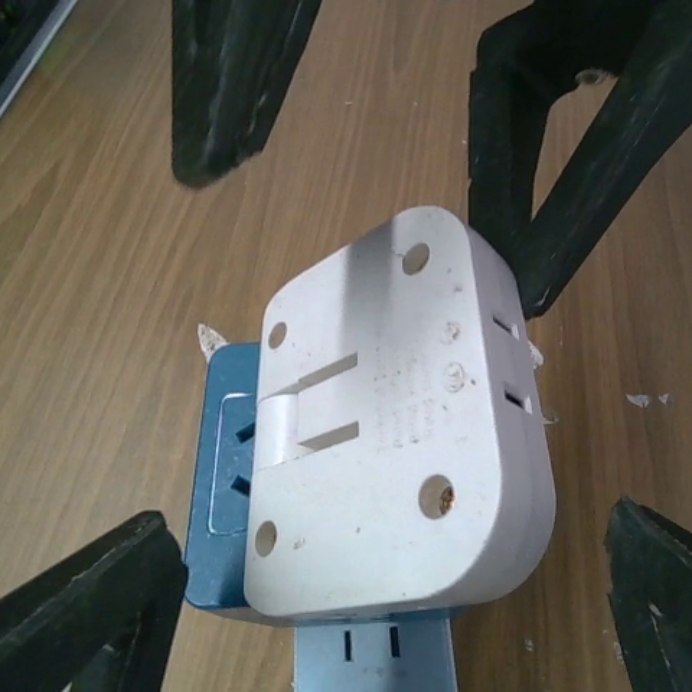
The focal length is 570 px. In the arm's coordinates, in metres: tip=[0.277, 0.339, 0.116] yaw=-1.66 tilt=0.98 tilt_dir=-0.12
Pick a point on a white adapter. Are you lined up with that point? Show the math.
White adapter: pixel (404, 496)
Where the gripper would land if lowered vertically: (394, 542)
Gap right in the image ~ 0.001 m
Gap up in the image ~ 0.002 m
Image right, in the arm's axes = (cos(yaw), sin(yaw)) = (cos(-1.66), sin(-1.66)) = (-0.089, -0.996)
Image up, in the arm's axes = (-sin(yaw), cos(yaw)) = (0.996, -0.089)
Move = gap right * image right + gap up * image up = 0.001 * (-0.089, -0.996) + 0.002 * (0.996, -0.089) = (0.002, -0.001) m
New position = tip + move = (0.277, 0.339) + (0.002, -0.001) = (0.279, 0.338) m
Distance to move = sqrt(0.002**2 + (-0.001)**2) = 0.002 m
Lined up (within 0.02 m)? 0.002 < 0.02, so yes
